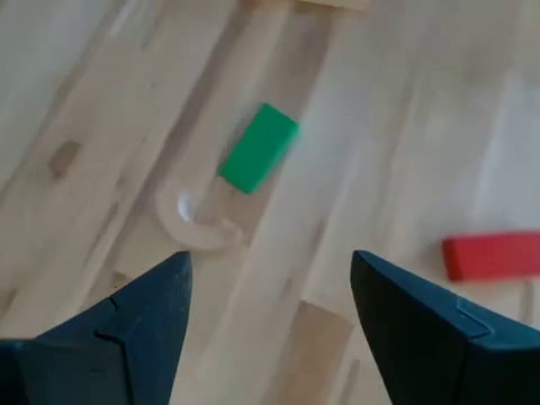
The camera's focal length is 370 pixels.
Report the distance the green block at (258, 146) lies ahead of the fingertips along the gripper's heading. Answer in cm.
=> Roughly 16.1 cm.
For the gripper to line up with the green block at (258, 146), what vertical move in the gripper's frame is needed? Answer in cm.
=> Up by 0.2 cm.
